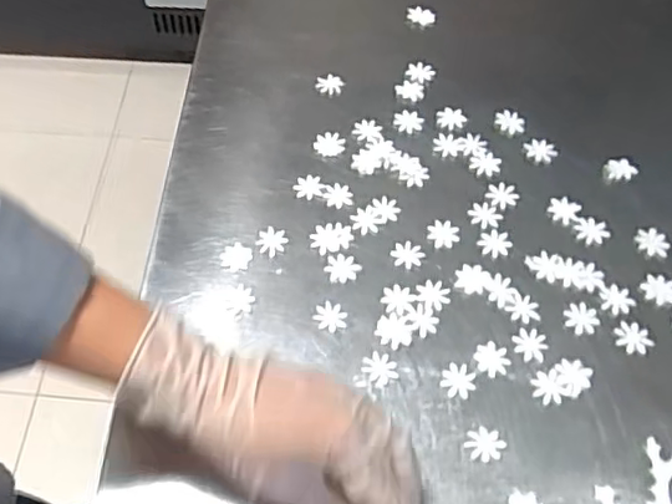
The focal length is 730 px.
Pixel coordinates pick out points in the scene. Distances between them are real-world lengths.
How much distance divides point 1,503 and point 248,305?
7.31 inches

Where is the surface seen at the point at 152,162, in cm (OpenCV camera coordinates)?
(-39.6, -19.4, 154.1)

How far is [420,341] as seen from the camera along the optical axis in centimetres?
46.7

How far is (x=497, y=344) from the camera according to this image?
0.468 meters

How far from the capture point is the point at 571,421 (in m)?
0.446

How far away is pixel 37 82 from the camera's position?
5.247ft

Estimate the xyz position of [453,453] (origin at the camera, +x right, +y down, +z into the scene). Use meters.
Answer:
(0.067, 0.116, 0.431)

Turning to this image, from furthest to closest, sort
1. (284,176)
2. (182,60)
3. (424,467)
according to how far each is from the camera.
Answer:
(182,60), (284,176), (424,467)

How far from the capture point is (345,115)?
1.839 ft

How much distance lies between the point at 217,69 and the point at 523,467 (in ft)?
1.249

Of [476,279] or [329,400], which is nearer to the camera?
[329,400]

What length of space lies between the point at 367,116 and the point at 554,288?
187mm

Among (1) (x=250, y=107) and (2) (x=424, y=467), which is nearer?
(2) (x=424, y=467)

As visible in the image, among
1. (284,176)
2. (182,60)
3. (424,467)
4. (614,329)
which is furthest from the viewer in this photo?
(182,60)

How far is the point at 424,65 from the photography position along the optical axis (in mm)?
591

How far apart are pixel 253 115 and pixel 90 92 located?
1.144m

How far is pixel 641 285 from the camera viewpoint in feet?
1.615

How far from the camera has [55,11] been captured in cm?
149.6

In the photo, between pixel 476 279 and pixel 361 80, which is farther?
pixel 361 80

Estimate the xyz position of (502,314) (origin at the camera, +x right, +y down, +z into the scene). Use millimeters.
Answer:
(105, 39, 480)

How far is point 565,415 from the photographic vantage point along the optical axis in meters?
0.447

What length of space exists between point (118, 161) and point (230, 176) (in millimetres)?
1088

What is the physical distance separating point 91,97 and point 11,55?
21.4 cm
